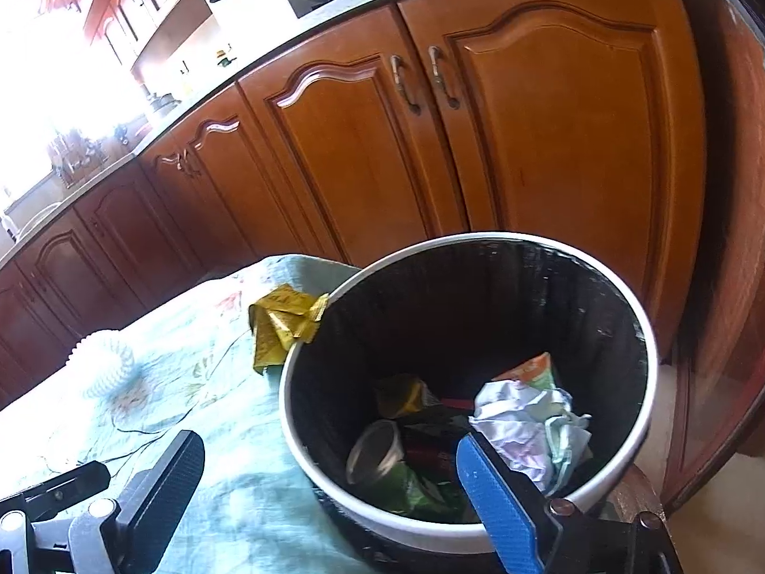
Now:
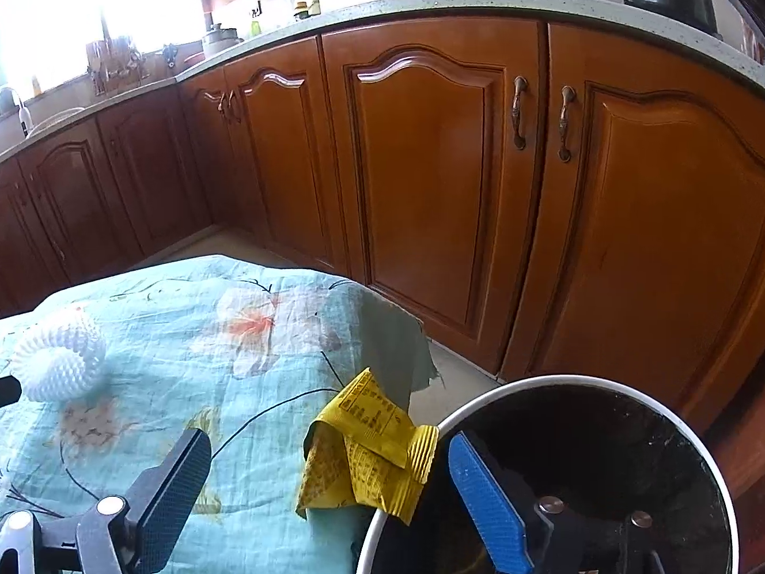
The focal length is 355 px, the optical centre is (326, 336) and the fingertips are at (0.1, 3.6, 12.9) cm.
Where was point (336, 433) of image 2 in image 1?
[265, 314]
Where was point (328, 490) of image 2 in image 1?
[271, 351]
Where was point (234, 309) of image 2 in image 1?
[215, 296]
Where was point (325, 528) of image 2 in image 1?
[277, 377]
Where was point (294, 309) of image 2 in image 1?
[253, 280]
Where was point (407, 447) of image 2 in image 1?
[309, 308]
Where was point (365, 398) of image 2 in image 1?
[280, 292]
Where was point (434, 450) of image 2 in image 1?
[325, 305]
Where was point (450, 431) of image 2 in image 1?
[345, 297]
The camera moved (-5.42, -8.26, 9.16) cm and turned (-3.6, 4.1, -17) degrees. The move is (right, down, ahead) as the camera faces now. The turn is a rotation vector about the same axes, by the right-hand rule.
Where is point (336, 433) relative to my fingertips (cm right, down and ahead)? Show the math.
In image 1: (265, 314)
Lens distortion: small
Without the rotation = (265, 314) rotated by (3.6, -4.1, 17) degrees = (251, 270)
Disparity in y = 270 - 433 = -163 px
Pixels from centre = 270 - 336 = -66 px
Depth = (focal length * move down - pixels from centre * move ahead) / disparity = (355 * (-8.26) - (-66) * 9.16) / (-163) = (-2932.3 - (-604.56)) / (-163) = -2327.74 / (-163) = 14.3 cm
Right of the camera = (x - centre x) * depth / focal length = (336 - 326) * 14.3 / 355 = 0.4 cm
Down from the camera = (y - centre y) * depth / focal length = (433 - 336) * 14.3 / 355 = 3.9 cm
Offset = (right, down, depth) - fingertips = (0.4, 3.9, 14.3) - (0.1, 3.6, 12.9) = (0.3, 0.3, 1.4) cm
If I closed now, would that point be between the fingertips? maybe
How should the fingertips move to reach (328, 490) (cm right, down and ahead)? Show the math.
In image 1: (271, 351)
Lens distortion: small
Without the rotation = (271, 351) rotated by (3.6, -4.1, 17) degrees = (246, 308)
Disparity in y = 308 - 490 = -182 px
Pixels from centre = 308 - 336 = -28 px
Depth = (focal length * move down - pixels from centre * move ahead) / disparity = (355 * (-8.26) - (-28) * 9.16) / (-182) = (-2932.3 - (-256.48)) / (-182) = -2675.82 / (-182) = 14.7 cm
Right of the camera ≈ 0.1 cm
Down from the camera ≈ 6.8 cm
Offset = (right, down, depth) - fingertips = (0.1, 6.8, 14.7) - (0.1, 3.6, 12.9) = (0.0, 3.2, 1.8) cm
If I closed now, would that point be between the fingertips? no
